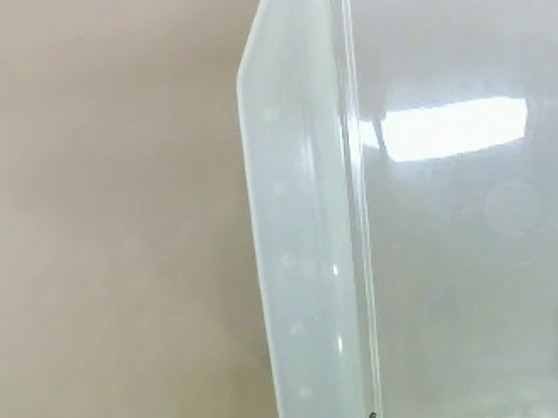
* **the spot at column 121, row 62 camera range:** 17.9 cm
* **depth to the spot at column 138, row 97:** 18.1 cm
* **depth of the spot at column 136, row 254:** 19.1 cm
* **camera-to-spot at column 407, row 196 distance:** 17.4 cm
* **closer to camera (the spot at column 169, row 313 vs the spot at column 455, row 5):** the spot at column 455, row 5
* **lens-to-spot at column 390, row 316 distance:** 18.2 cm
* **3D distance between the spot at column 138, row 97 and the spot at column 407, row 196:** 8.5 cm
